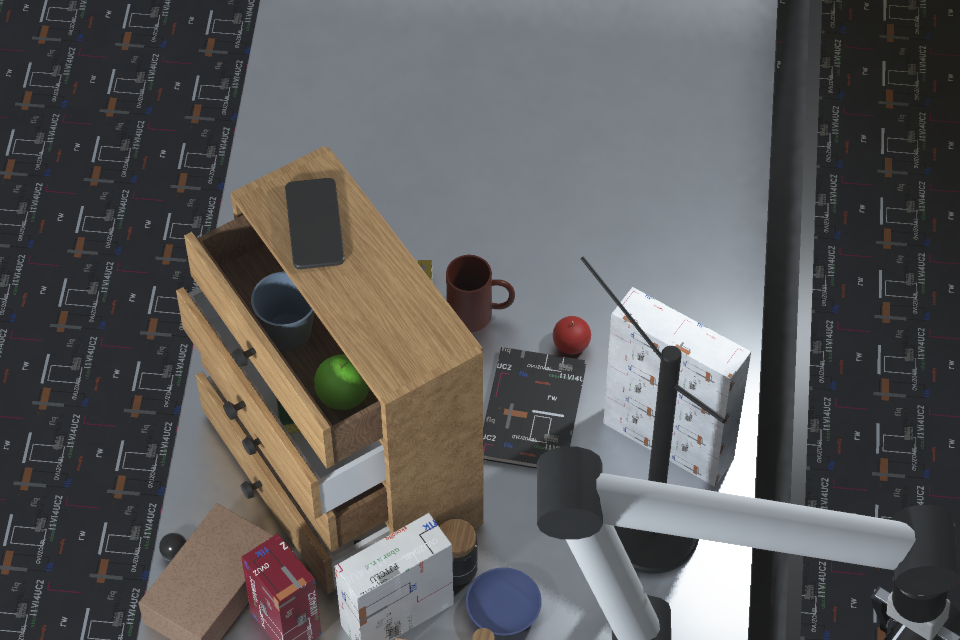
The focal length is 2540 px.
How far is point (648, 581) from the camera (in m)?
3.75
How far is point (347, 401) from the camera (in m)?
3.44
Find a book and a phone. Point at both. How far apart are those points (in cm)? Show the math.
Book: at (531, 406), depth ~ 389.9 cm
Phone: at (314, 223), depth ~ 351.4 cm
Gap in the image plane ~ 40.8 cm
Depth gap = 389.9 - 351.4 = 38.5 cm
Distance = sqrt(gap in the image plane**2 + depth gap**2) = sqrt(40.8**2 + 38.5**2) = 56.1 cm
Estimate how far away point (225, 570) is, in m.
3.69
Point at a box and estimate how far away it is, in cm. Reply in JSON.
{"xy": [700, 375], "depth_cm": 362.2}
